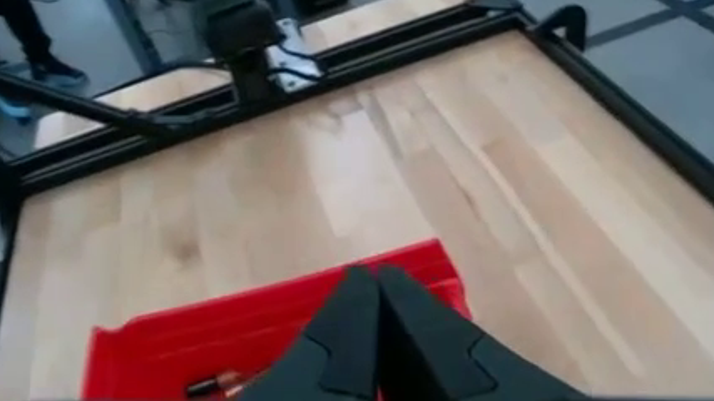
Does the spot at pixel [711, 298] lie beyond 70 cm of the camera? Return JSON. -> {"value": false}
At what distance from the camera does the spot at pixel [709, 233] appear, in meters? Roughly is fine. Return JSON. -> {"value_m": 0.50}
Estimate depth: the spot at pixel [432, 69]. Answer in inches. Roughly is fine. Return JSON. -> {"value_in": 29}
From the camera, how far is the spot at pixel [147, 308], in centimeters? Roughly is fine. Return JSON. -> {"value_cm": 55}
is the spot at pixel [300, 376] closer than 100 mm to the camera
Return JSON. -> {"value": true}
